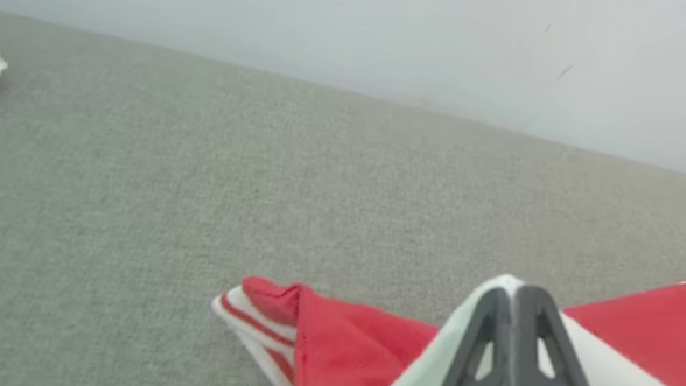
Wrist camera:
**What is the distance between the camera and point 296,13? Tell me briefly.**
Approximately 54.3 centimeters.

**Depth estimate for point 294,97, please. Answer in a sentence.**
That's 38.1 centimeters.

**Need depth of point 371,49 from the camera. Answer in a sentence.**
The depth is 55.5 centimeters.

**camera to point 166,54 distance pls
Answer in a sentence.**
It's about 39.6 centimeters away.

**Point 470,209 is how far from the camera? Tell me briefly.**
Estimated at 30.7 centimeters.

